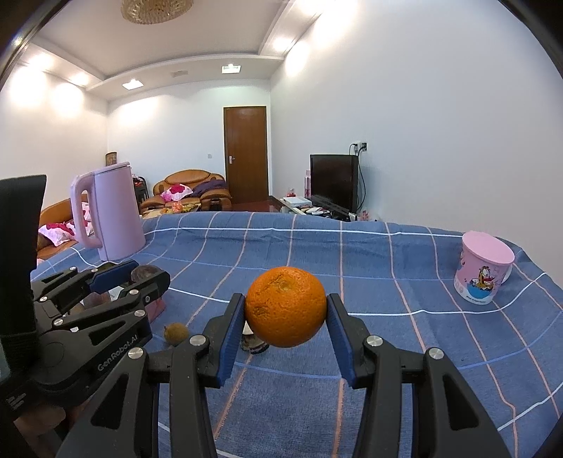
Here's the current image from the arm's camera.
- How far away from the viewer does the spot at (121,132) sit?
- That's 3.02 m.
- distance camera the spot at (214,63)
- The camera is 2.61 m from the spot at (214,63).
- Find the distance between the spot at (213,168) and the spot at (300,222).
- I get 4.03 m.
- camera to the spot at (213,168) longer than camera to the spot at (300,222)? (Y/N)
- Y
